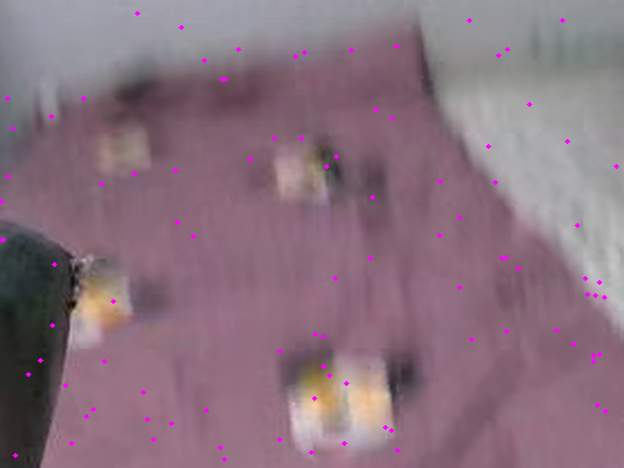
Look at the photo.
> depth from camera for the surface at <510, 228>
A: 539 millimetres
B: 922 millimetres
B
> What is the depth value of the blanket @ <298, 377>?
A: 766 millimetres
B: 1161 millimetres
A
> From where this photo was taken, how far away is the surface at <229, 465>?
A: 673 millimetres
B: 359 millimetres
A
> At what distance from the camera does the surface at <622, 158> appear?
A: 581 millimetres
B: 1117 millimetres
B
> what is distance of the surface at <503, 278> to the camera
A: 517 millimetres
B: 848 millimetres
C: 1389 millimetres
B
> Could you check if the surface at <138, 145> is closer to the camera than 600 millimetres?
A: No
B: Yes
A
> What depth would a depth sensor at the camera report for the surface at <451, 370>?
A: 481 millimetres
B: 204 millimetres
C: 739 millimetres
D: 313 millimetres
C
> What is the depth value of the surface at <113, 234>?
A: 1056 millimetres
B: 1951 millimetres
A
